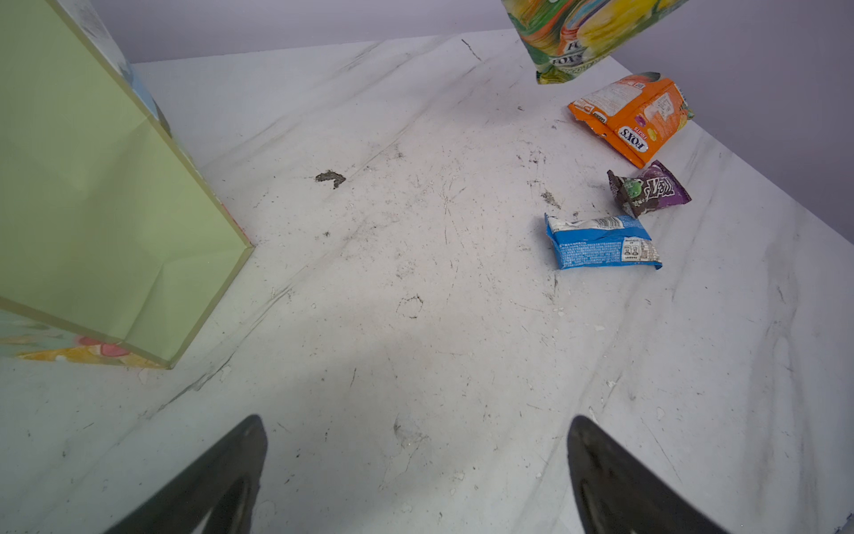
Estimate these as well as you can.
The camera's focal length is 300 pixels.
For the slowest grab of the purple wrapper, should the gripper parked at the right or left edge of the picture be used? Left.
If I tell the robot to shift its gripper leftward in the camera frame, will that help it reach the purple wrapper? No.
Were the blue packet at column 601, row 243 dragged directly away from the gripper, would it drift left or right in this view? Right.
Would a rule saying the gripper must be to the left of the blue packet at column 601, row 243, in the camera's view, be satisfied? Yes.
